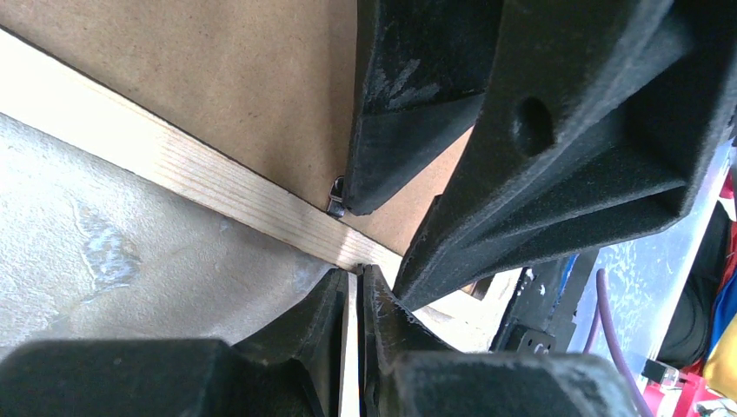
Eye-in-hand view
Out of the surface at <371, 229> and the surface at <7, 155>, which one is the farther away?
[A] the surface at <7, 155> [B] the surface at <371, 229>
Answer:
B
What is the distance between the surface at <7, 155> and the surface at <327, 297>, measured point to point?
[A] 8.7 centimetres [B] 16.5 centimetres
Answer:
A
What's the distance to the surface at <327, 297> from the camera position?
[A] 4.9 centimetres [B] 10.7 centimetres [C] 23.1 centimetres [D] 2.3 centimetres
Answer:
B
